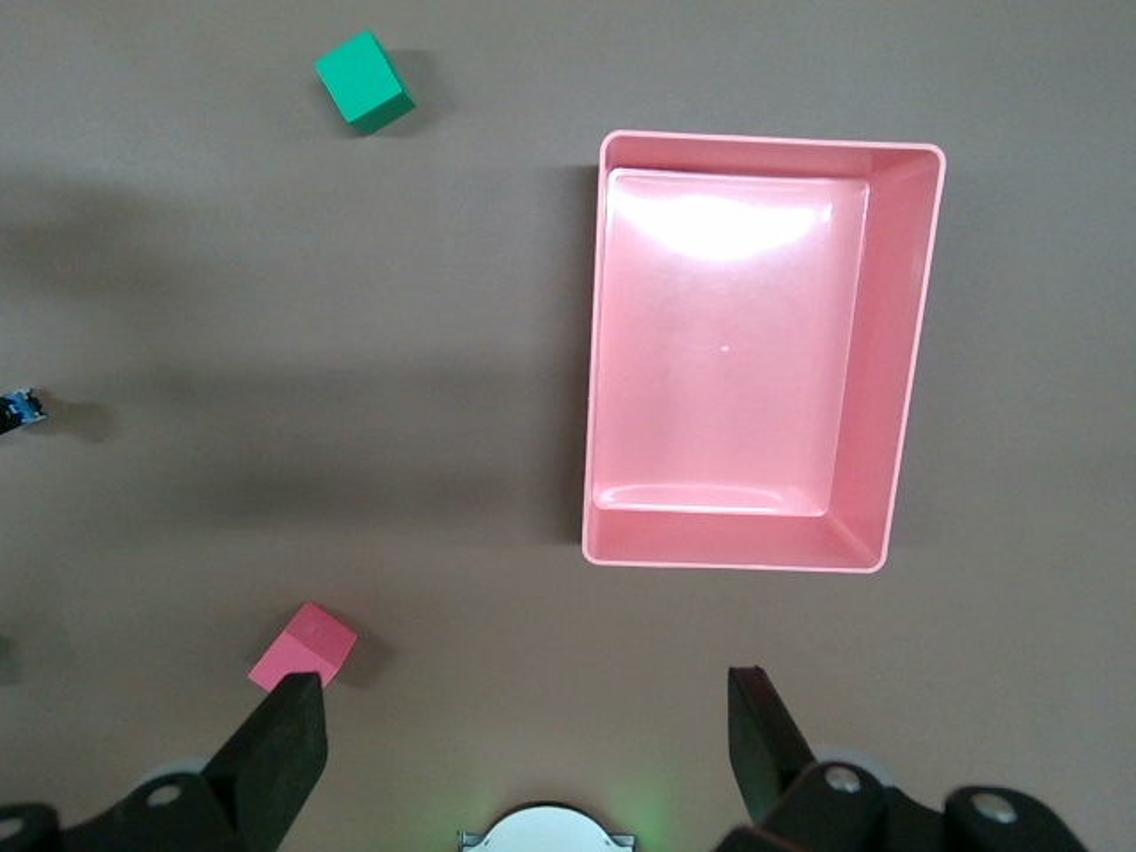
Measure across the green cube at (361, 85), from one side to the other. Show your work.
Real size ~ 5.0 cm
Edge pixels: (334, 102), (392, 68)
Apparent size = sqrt((392 - 334)**2 + (102 - 68)**2) = 67 px
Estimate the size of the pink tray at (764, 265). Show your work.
Real size ~ 32.5 cm
Edge pixels: (753, 567), (773, 139)
Apparent size = sqrt((773 - 753)**2 + (567 - 139)**2) = 428 px
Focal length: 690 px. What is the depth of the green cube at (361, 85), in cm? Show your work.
Distance from the camera = focal length * real size / apparent size = 690 * 5.0 / 67 = 51.5 cm
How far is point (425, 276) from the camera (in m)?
0.589
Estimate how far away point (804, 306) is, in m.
0.593
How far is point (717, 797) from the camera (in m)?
0.713
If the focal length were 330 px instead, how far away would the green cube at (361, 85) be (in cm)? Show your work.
Distance from the camera = focal length * real size / apparent size = 330 * 5.0 / 67 = 24.6 cm
